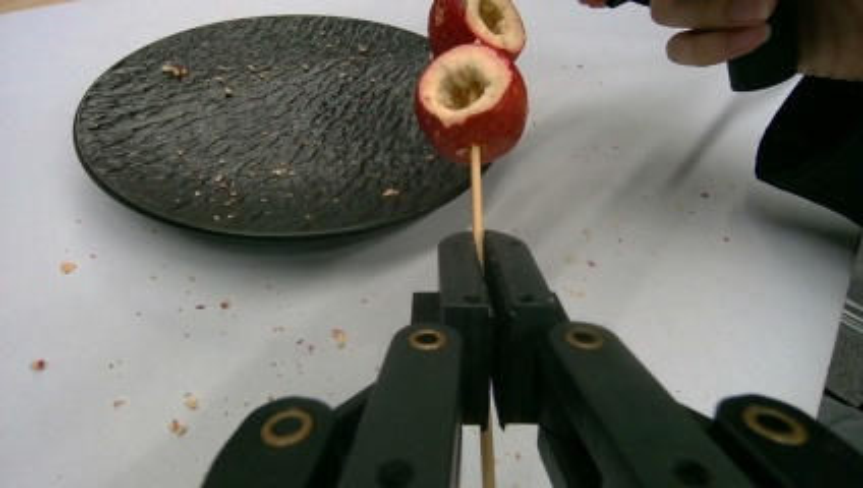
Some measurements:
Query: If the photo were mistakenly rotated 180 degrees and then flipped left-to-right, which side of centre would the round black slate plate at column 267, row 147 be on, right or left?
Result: left
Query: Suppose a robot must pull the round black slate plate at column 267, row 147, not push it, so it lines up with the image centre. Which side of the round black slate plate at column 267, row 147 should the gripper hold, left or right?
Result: right
